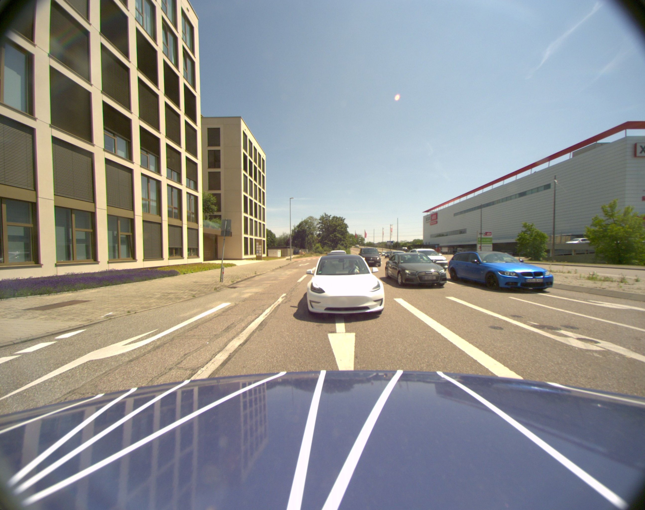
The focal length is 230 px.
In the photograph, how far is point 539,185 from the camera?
72.6m

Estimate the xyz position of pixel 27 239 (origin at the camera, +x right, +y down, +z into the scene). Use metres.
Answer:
(-14.30, -0.87, 10.92)

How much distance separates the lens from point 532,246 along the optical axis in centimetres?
3887

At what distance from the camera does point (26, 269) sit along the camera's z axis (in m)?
10.5

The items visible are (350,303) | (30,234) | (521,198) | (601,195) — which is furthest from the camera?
(521,198)

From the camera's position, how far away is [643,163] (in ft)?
167

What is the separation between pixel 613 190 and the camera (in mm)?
53478

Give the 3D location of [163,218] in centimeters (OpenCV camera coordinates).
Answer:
(-1354, -328, 1910)

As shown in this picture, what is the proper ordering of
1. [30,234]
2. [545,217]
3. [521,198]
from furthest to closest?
[521,198]
[545,217]
[30,234]

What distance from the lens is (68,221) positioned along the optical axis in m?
13.7

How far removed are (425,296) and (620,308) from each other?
4.73 meters

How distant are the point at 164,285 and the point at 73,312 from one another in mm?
5234

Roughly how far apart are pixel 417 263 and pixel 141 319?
10.8m

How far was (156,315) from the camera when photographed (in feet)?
21.9

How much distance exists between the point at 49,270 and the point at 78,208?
3.65 meters

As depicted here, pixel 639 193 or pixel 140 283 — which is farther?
pixel 639 193

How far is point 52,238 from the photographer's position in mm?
11431

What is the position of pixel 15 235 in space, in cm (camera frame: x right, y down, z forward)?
(-1430, -101, 1049)

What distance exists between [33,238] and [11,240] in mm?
664

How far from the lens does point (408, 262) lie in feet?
39.6

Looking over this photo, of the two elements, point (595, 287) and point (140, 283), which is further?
point (140, 283)

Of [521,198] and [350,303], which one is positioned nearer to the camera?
[350,303]

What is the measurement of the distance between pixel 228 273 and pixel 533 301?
17990 millimetres
